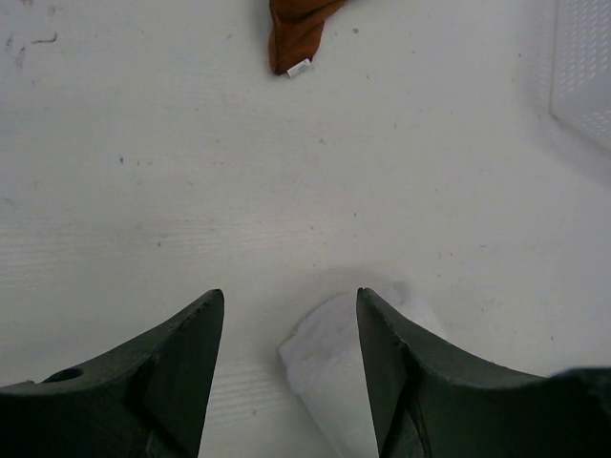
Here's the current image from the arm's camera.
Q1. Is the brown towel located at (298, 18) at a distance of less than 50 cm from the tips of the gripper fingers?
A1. yes

